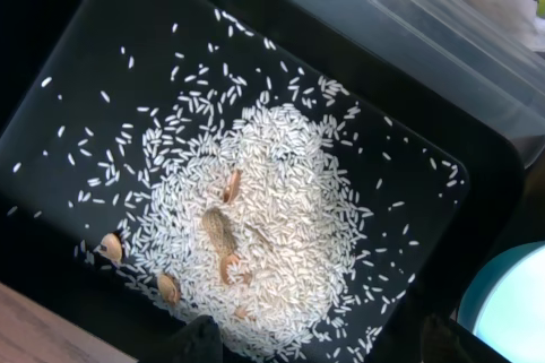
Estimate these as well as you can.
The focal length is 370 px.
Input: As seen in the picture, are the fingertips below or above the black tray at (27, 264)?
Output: below
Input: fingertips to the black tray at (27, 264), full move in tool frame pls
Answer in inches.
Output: left 6.0 inches, down 1.6 inches, forward 3.4 inches
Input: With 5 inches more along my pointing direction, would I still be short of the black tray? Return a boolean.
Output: false
